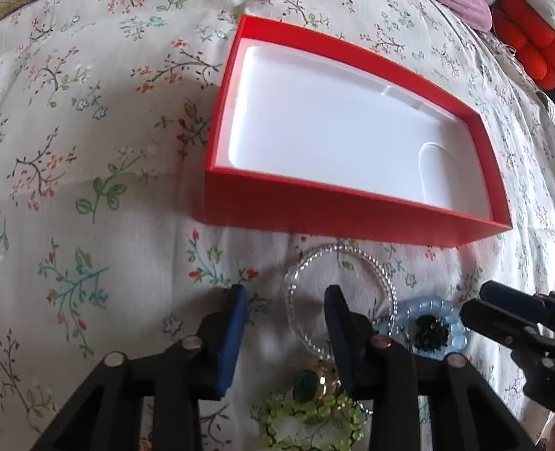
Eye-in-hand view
[request] Tell me how far it is between the spot at pixel (380, 69) and the spot at pixel (189, 99). [cm] Format: JSON
[reply] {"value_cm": 11.3}
[request] Which one's further back, the spot at pixel (324, 88) or the spot at pixel (418, 369)? Format: JSON
[reply] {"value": "spot at pixel (324, 88)"}
[request] What's the distance between the spot at pixel (418, 369) and the spot at pixel (324, 88)? [cm] Format: JSON
[reply] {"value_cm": 13.4}
[request] What depth does the camera see the spot at pixel (380, 69) at? [cm] Format: JSON
[reply] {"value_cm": 12.7}
